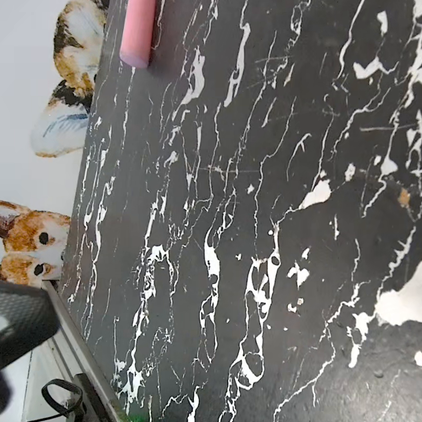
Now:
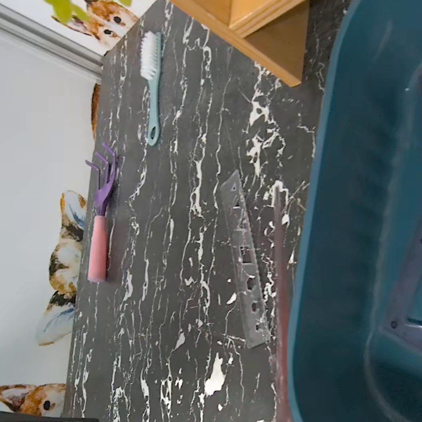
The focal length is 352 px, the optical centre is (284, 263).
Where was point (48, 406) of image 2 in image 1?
[45, 239]
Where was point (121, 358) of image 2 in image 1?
[168, 202]
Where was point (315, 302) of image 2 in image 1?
out of view
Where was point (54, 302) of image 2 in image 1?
[59, 97]
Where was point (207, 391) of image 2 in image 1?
[378, 313]
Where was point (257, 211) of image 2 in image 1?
out of view
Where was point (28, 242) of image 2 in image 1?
out of view
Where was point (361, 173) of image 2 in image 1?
out of view
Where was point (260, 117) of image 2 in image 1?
out of view
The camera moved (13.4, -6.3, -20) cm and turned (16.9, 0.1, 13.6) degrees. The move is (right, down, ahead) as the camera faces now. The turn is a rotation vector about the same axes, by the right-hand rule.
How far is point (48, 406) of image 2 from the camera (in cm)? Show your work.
In image 1: (45, 239)
Lens distortion: small, but non-square pixels can throw off triangulation
Estimated depth ~ 71.4 cm
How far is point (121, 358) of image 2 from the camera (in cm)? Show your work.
In image 1: (168, 202)
Lens distortion: small, but non-square pixels can throw off triangulation
Estimated depth ~ 50.3 cm
